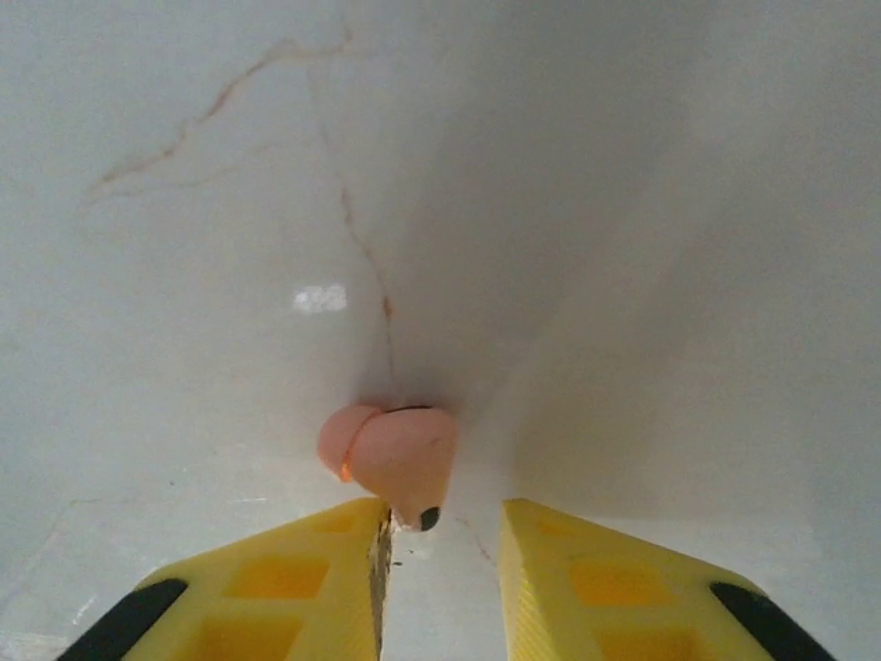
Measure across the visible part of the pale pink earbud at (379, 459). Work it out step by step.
Actual span: about 2.2 cm
Opposite edges: (318, 447), (449, 473)
Span in pixels = sqrt((449 - 318)^2 + (473 - 447)^2) = 134 px
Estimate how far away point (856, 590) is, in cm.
9.3
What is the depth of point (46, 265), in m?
0.088
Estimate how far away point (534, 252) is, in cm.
7.0
